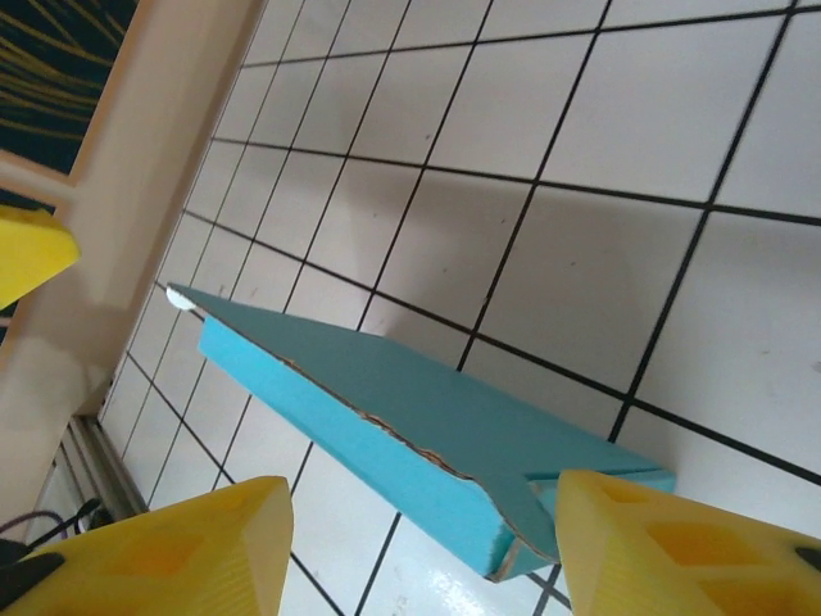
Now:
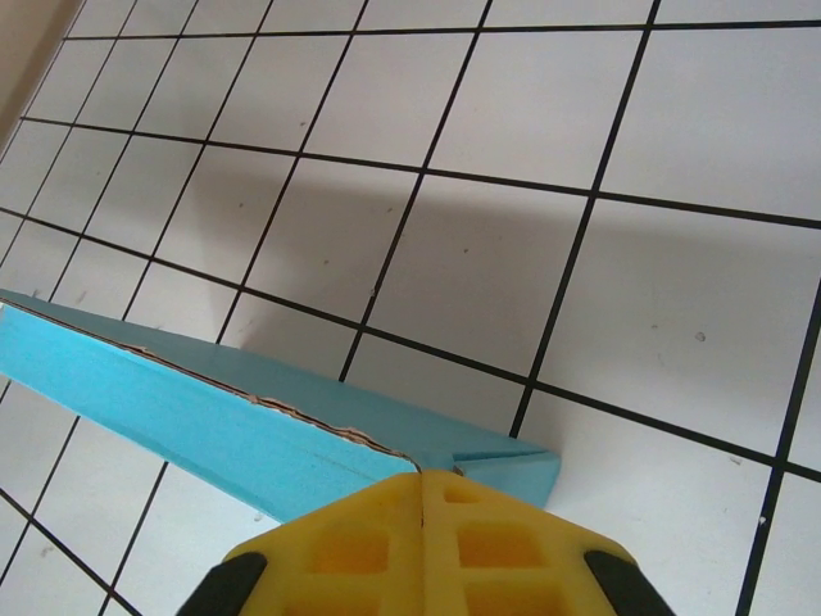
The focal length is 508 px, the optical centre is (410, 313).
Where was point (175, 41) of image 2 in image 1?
[324, 61]
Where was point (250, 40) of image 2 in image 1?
[385, 57]
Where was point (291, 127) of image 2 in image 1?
[418, 140]
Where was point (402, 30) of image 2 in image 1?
[521, 36]
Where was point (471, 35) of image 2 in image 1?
[590, 36]
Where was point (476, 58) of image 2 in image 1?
[593, 61]
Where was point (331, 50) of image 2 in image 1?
[455, 62]
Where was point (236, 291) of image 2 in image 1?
[369, 294]
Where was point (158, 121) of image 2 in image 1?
[311, 136]
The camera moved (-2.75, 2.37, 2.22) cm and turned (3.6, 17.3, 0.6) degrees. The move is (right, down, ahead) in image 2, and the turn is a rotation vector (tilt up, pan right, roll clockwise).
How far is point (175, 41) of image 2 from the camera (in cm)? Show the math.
Same point in image 1: (324, 61)
Lens distortion: small
Without the rotation = (324, 61) rotated by (-3.6, -17.3, -0.6) degrees = (155, 78)
Shift in y = 78 − 41 = 37 px
Pixels from centre = 78 − 313 = -235 px
Depth = (focal length × move down − pixels from centre × move ahead) ÷ shift = (508 × 2.37 − (-235) × 2.22) ÷ 37 = (1203.96 − (-521.7)) ÷ 37 = 1725.66 ÷ 37 = 46.6 cm
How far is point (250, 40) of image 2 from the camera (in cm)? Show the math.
Same point in image 1: (385, 57)
Lens distortion: small
Without the rotation = (385, 57) rotated by (-3.6, -17.3, -0.6) degrees = (224, 82)
Shift in y = 82 − 40 = 42 px
Pixels from centre = 82 − 313 = -231 px
Depth = (focal length × move down − pixels from centre × move ahead) ÷ shift = (508 × 2.37 − (-231) × 2.22) ÷ 42 = (1203.96 − (-512.82)) ÷ 42 = 1716.78 ÷ 42 = 40.9 cm
